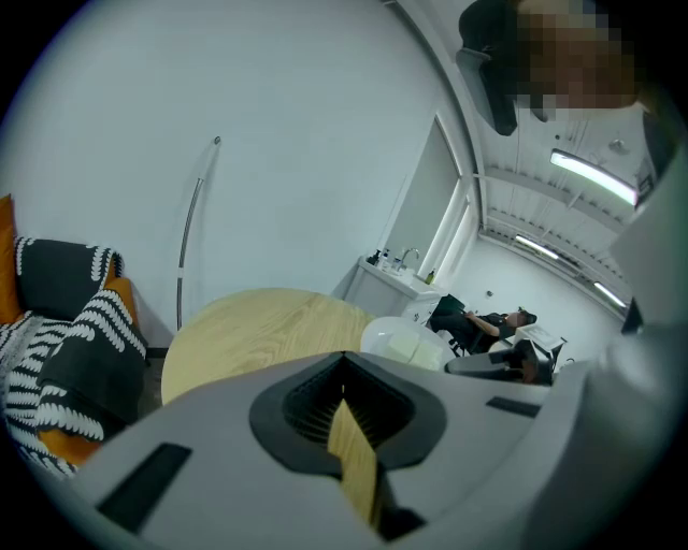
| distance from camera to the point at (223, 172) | 49.5 cm. |
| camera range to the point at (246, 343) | 33.5 cm. |
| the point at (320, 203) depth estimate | 84.0 cm. |
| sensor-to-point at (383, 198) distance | 111.8 cm. |
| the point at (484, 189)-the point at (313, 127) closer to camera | The point at (313, 127). |
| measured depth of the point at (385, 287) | 105.6 cm. |
